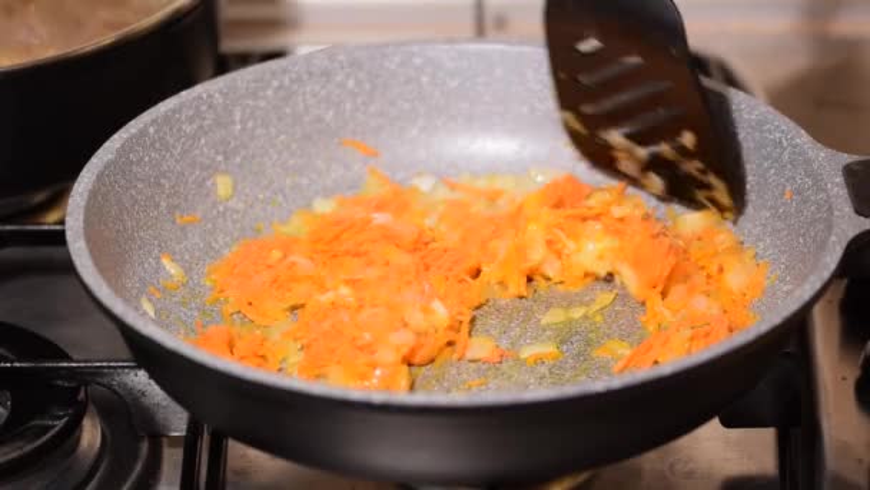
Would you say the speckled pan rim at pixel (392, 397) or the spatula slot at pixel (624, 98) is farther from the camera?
The spatula slot.
